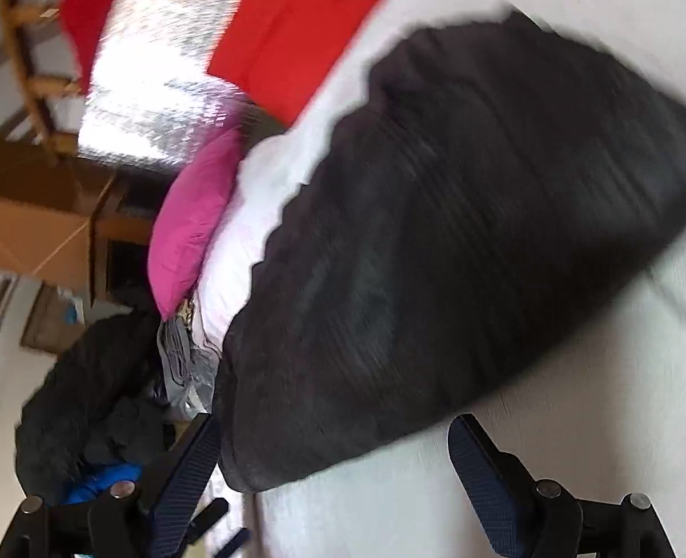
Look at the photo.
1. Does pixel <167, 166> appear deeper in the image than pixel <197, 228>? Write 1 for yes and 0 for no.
1
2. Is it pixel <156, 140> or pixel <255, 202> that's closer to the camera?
pixel <255, 202>
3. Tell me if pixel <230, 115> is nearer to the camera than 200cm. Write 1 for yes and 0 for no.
1
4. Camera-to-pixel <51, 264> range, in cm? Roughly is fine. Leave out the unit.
91
